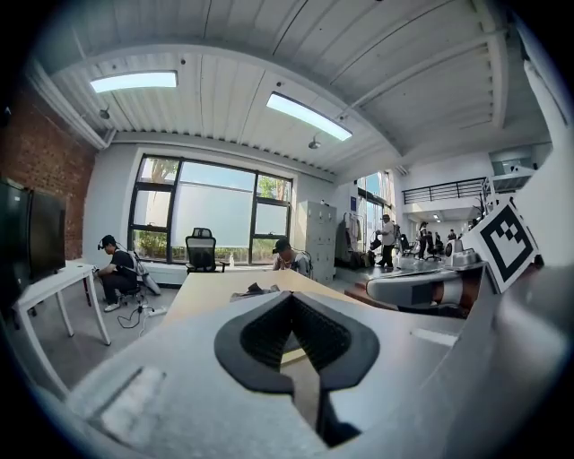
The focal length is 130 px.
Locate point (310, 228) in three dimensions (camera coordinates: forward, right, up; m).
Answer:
(2.641, 0.431, -0.050)

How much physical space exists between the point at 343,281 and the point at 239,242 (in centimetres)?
256.0

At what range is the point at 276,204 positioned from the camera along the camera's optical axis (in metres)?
3.11

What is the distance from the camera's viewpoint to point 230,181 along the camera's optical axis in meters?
2.67

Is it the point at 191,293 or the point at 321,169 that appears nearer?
the point at 191,293

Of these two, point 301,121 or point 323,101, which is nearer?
point 323,101

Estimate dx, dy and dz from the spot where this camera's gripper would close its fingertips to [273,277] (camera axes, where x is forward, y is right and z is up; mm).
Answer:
(1016, -146, -399)

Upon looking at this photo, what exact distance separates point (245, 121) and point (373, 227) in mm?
5369

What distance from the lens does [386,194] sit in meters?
5.18

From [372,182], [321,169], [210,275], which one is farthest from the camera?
[372,182]

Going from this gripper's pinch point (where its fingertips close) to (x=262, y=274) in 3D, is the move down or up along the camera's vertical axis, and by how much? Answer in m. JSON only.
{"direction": "down", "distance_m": 0.398}

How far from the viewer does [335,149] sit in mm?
2395

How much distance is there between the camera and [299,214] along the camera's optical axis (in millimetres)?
2877

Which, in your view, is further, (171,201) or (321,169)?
(321,169)

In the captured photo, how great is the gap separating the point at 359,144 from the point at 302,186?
1.51 metres

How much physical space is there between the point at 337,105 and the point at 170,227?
3.23m

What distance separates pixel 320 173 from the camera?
3.27 metres

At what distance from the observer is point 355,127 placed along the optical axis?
1731 millimetres

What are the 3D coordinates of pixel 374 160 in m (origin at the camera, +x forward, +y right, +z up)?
(2.363, 1.764, 1.358)

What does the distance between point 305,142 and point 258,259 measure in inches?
101.87

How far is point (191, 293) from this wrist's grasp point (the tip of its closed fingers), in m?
0.86

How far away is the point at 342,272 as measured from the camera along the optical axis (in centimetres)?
311.9

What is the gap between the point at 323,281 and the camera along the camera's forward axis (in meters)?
2.77

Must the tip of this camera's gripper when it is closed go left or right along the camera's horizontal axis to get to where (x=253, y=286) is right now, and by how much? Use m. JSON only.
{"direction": "left", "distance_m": 0.206}

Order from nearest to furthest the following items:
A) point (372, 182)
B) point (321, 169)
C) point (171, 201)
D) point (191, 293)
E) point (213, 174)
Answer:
point (191, 293)
point (171, 201)
point (213, 174)
point (321, 169)
point (372, 182)

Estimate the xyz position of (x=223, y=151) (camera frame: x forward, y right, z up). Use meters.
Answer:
(2.243, -1.239, 1.404)

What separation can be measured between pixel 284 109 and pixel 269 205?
2064 millimetres
